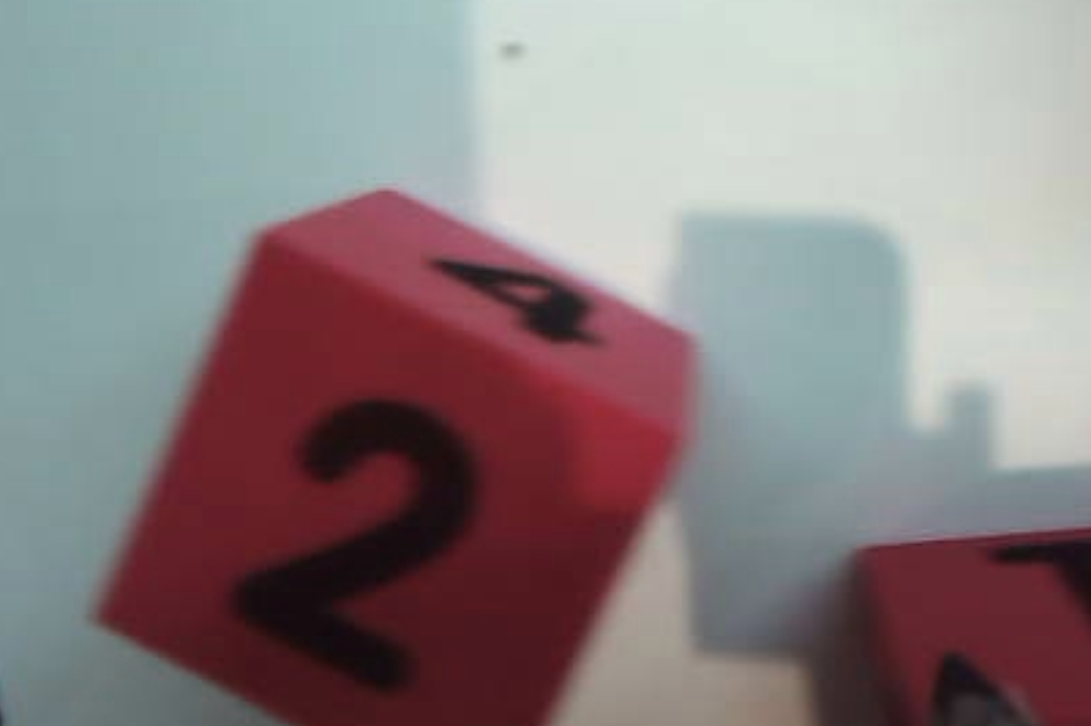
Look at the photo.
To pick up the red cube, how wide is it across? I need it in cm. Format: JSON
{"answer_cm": 5.0}
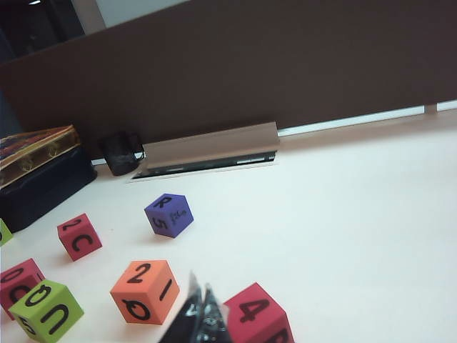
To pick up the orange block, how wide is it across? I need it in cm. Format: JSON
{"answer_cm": 8.2}
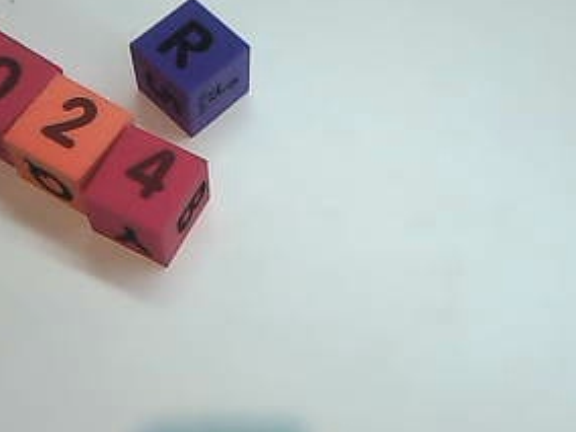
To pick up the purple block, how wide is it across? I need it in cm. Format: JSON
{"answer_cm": 6.7}
